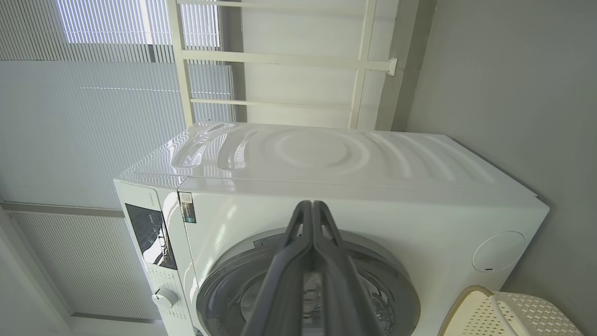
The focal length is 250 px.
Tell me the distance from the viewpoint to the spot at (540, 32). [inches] I'd estimate 16.4 inches.
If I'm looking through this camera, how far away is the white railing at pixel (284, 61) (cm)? Somewhere near 89.2 centimeters.
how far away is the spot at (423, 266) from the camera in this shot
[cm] The camera is 43.9 centimeters from the spot at (423, 266).
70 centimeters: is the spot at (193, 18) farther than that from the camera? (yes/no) Yes.
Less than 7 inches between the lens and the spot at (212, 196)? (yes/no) No.
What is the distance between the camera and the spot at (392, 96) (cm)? Close to 93.4 centimeters.
